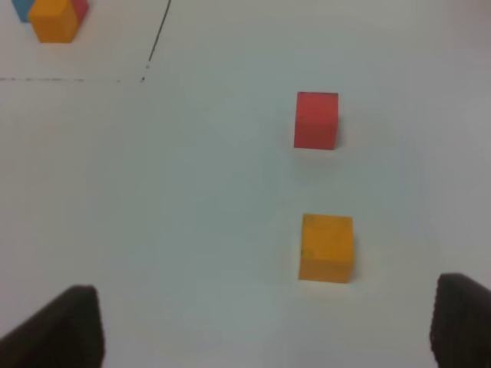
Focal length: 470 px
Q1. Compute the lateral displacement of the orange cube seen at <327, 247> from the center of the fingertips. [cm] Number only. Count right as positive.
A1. +6.5

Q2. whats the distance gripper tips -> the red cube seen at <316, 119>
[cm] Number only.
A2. 33.7

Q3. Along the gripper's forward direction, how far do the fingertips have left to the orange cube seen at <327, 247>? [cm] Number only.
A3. 20.9

